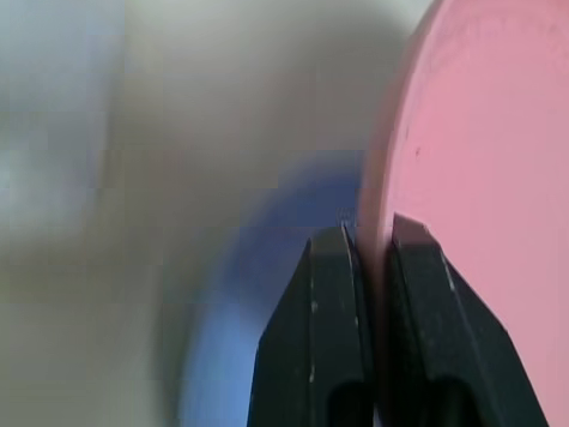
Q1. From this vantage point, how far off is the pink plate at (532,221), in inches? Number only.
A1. 6.1

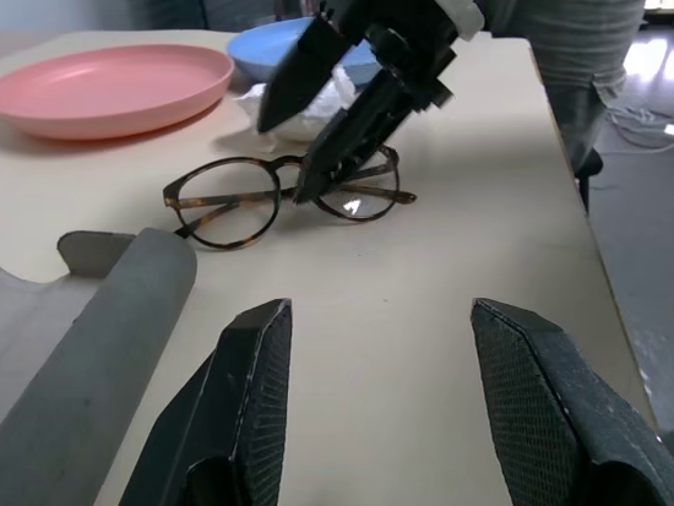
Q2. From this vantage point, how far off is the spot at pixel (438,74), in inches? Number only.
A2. 8.0

